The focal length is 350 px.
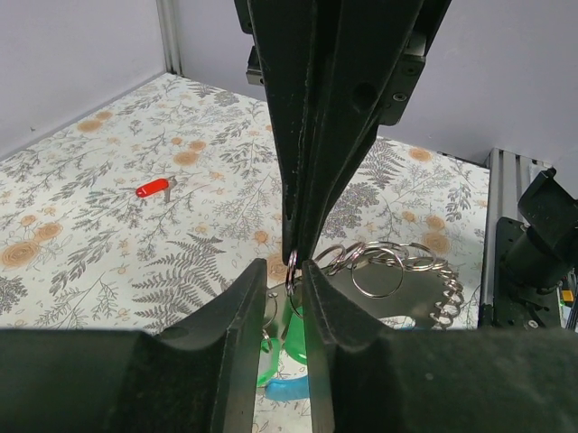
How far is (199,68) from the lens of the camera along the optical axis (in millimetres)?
834

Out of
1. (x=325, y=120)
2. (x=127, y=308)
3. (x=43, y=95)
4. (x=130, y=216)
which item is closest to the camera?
(x=325, y=120)

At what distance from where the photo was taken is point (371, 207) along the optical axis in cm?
52.7

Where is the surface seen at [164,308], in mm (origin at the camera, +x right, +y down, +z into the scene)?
(-138, 95, 383)

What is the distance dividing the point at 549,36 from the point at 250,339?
683mm

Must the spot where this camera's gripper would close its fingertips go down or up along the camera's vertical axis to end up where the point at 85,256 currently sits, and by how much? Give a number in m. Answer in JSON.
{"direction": "down", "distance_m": 0.025}

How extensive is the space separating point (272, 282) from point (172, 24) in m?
0.674

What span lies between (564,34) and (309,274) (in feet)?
2.133

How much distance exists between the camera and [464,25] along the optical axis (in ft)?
1.876

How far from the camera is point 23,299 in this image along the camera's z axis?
0.376 m

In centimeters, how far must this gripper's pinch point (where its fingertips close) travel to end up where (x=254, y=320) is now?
4.9

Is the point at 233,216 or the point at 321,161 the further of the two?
the point at 233,216

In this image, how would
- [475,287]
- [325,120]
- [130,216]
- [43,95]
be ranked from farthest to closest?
[43,95] > [130,216] > [475,287] > [325,120]

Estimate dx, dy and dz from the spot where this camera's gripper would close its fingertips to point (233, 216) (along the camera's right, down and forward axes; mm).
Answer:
(-76, -25, 342)

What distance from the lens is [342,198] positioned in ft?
1.756

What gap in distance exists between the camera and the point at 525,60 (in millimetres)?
568

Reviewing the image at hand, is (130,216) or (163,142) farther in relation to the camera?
(163,142)

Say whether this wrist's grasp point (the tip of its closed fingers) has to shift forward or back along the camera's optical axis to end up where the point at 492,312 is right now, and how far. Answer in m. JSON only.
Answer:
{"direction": "forward", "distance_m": 0.260}

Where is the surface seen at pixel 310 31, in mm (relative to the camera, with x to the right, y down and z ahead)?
(6, -56, 102)

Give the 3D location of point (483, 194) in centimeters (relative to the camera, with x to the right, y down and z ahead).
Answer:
(31.6, -4.4, 57.3)

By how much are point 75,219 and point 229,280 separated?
0.232m

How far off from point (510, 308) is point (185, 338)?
0.446 meters

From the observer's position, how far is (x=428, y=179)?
1.933ft

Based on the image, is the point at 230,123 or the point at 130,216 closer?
the point at 130,216

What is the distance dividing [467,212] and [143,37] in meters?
0.732

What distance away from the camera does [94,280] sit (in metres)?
0.399

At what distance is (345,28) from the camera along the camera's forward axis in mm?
98
